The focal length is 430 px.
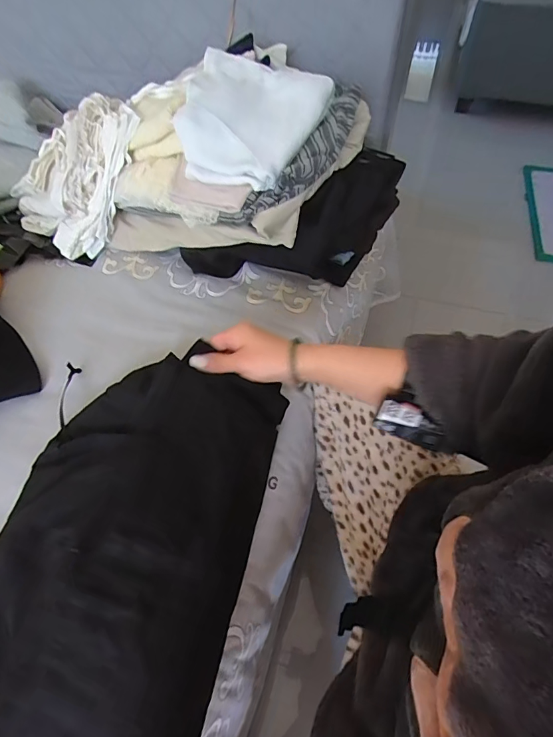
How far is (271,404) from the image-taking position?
1.738 feet

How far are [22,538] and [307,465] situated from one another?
0.355 m

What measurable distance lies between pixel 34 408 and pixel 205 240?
0.347 m

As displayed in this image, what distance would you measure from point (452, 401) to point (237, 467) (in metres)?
0.227

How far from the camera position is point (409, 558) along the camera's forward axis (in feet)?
1.472

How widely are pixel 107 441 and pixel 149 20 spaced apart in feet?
2.648

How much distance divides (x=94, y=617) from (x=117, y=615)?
0.054 feet

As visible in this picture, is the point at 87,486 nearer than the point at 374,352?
No

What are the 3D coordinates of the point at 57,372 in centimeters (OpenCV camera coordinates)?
(-32.6, 0.5, 64.2)

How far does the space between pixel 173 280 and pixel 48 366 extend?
238 millimetres

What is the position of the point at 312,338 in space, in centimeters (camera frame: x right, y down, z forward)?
(5.4, -4.5, 66.1)

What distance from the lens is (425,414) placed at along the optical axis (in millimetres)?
411

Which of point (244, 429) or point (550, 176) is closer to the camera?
point (244, 429)

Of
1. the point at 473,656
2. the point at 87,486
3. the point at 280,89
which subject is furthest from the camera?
the point at 280,89

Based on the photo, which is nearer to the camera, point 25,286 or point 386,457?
point 386,457

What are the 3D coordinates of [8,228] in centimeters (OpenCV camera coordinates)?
(-50.8, -26.5, 81.8)

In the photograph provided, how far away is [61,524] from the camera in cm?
47.7

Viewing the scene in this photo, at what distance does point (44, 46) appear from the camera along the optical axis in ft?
2.961

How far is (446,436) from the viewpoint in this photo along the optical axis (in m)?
0.405

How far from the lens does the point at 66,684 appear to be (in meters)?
0.294

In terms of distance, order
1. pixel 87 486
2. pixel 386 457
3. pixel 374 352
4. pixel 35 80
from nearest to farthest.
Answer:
1. pixel 374 352
2. pixel 87 486
3. pixel 386 457
4. pixel 35 80

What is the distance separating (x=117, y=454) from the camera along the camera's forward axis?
512mm

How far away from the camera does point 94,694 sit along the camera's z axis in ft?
0.964
